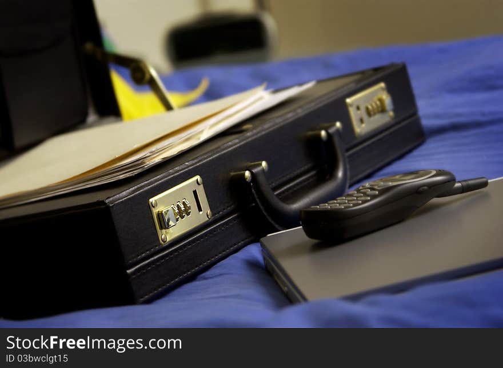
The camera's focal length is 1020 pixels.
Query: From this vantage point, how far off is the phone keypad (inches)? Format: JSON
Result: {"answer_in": 31.6}
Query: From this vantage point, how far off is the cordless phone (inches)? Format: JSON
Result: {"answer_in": 30.9}
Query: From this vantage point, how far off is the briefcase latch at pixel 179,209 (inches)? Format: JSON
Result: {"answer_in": 33.4}
